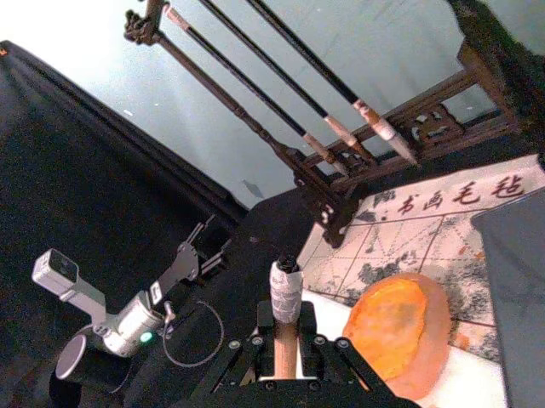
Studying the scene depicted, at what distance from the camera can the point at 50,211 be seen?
0.881m

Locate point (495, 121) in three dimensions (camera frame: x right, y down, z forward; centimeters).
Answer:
(16.2, -6.0, 24.0)

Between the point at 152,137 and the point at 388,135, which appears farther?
the point at 152,137

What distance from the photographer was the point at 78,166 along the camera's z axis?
92.9cm

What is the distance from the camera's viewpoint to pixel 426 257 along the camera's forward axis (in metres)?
0.293

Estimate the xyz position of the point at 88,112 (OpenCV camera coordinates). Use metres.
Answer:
(-0.516, -0.262, 0.947)

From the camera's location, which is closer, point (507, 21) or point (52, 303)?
point (507, 21)

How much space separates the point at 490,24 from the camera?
19.5 centimetres

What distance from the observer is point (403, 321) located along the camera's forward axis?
248 millimetres

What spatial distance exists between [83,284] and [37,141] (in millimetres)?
690

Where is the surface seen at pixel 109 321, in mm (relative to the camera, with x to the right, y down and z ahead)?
(-215, 157, 444)

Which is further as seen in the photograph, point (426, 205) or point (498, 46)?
point (426, 205)

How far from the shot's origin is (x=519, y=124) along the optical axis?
0.203 meters

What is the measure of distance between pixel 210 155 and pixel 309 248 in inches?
18.80

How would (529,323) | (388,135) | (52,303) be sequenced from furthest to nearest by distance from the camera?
(52,303) > (388,135) > (529,323)

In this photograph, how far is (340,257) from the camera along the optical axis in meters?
0.411

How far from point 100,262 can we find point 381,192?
2.549 ft

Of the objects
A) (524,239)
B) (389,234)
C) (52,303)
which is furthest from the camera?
(52,303)

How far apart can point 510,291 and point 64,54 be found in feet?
3.319

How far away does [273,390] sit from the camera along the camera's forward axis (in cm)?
10.7

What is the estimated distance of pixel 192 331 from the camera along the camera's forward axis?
711mm

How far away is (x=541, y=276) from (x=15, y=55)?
122.2 cm

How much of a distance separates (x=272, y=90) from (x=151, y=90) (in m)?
0.359
